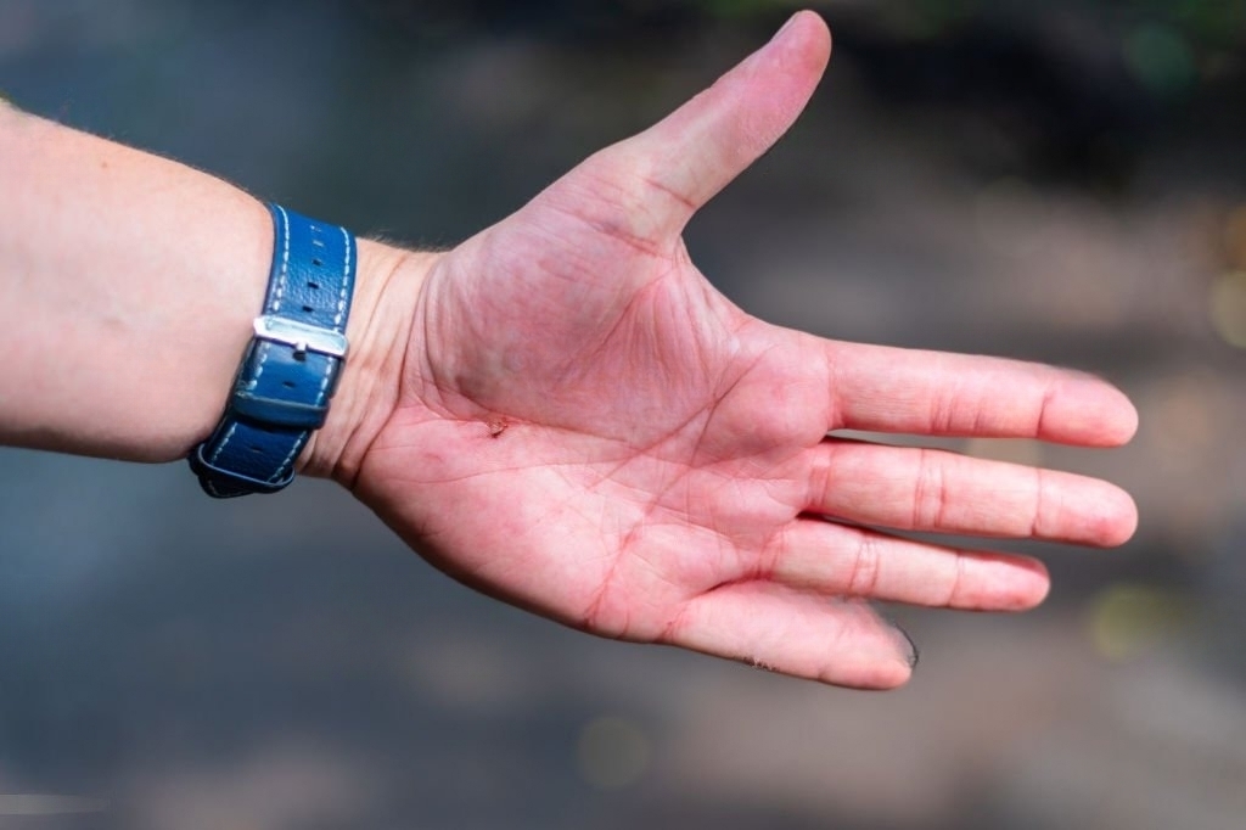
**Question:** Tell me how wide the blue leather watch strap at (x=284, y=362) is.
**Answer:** 2.2 cm

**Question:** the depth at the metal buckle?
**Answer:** 39.0 cm

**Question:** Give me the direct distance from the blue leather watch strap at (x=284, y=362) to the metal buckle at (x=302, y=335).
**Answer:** 0.7 cm

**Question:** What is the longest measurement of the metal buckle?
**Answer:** 2.3 cm

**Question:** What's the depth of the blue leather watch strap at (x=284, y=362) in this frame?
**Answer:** 38.9 cm

